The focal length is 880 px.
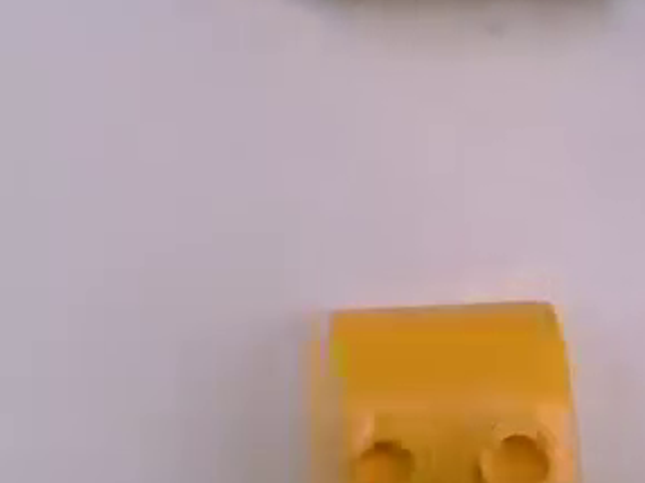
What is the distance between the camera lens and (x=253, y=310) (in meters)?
0.140

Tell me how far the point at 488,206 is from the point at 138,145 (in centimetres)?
5.9

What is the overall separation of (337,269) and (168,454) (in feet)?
0.128

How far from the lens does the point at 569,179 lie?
140 millimetres

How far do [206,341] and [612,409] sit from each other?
6.3 centimetres

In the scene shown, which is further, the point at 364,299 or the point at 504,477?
the point at 364,299

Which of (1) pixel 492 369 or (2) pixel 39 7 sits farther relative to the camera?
(2) pixel 39 7

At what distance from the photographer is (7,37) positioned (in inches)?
6.21

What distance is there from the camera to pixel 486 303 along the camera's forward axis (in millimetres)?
137

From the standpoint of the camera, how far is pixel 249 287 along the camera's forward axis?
14.1cm

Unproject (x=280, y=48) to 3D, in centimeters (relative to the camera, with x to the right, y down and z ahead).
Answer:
(-0.7, -3.3, 15.2)

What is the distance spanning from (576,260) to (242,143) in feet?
0.188

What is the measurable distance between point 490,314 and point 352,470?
30 millimetres

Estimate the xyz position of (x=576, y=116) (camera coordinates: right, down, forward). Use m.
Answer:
(0.041, -0.020, 0.143)

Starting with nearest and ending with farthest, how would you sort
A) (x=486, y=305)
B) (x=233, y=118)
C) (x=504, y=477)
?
(x=504, y=477) → (x=486, y=305) → (x=233, y=118)

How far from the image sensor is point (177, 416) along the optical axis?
0.137 m

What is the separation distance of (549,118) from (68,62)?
0.083 metres

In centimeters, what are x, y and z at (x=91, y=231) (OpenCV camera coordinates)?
(-3.8, -0.2, 14.7)

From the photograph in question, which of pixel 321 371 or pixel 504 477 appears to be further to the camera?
pixel 321 371

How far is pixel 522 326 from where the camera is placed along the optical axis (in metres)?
0.118

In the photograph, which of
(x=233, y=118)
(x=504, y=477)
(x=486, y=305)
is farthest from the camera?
(x=233, y=118)

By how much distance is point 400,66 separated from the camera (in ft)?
0.487

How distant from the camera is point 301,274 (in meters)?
0.141
